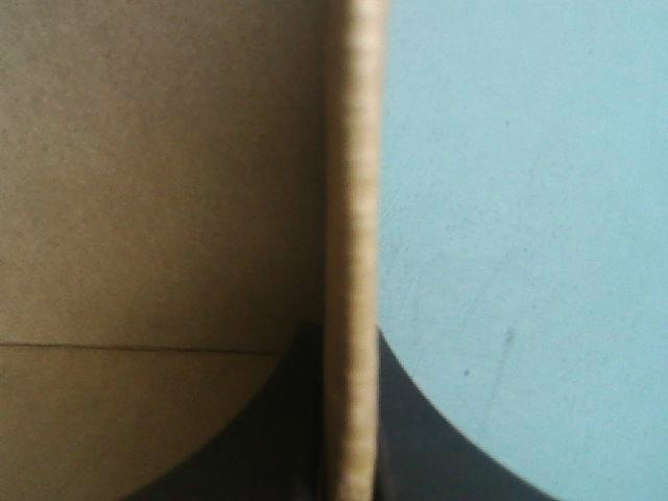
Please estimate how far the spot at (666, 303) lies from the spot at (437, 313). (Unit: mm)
about 164 millimeters
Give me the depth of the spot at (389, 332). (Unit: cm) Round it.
about 32 centimeters
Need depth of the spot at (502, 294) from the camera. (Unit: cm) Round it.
about 34 centimeters
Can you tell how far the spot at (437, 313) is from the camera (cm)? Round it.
about 33 centimeters
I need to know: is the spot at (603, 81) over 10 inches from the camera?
yep
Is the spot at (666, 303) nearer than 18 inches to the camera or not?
yep
